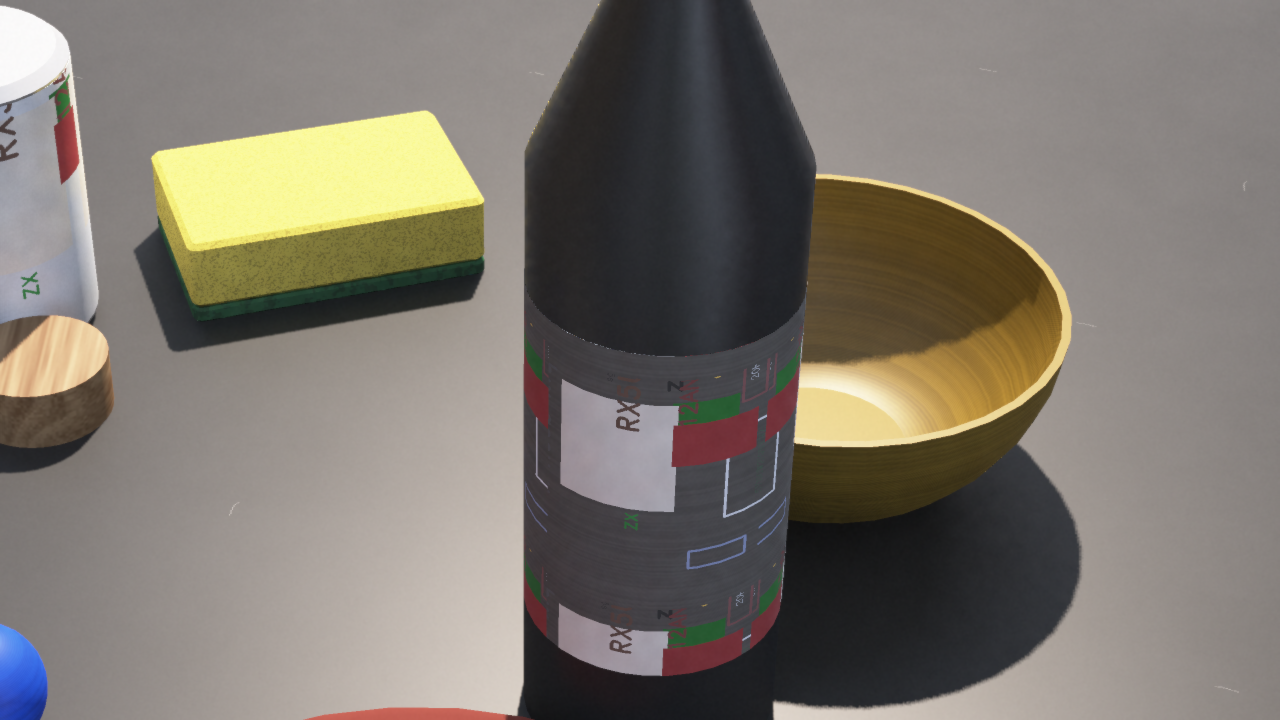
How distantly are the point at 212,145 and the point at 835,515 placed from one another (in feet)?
1.009

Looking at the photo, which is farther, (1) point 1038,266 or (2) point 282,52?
(2) point 282,52

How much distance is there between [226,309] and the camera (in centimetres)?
89.1

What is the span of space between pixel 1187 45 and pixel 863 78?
0.154m

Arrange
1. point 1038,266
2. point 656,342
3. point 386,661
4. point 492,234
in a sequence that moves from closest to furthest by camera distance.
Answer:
point 656,342 → point 386,661 → point 1038,266 → point 492,234

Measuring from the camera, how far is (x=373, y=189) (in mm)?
907

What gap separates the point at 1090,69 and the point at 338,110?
0.330 m

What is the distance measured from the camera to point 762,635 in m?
0.697

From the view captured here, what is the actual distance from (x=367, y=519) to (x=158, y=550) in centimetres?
6.8

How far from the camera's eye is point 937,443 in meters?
0.742

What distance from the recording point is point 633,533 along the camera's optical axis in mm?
655

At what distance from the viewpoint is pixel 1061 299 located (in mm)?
805

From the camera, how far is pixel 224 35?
3.524 ft

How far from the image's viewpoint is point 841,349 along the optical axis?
87.1 cm

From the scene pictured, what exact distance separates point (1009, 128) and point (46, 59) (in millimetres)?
411

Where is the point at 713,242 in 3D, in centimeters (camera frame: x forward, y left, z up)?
(60.2, -1.8, 2.9)

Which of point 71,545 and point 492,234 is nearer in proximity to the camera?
point 71,545

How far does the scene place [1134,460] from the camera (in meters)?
0.839

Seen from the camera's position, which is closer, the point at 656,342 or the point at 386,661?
the point at 656,342

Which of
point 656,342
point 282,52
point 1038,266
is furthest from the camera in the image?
point 282,52

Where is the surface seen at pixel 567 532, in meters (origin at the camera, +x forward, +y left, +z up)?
(0.666, 0.020, -0.047)

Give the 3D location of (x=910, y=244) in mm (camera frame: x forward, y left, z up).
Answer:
(865, -96, 41)

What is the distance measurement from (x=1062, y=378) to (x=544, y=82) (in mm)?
287
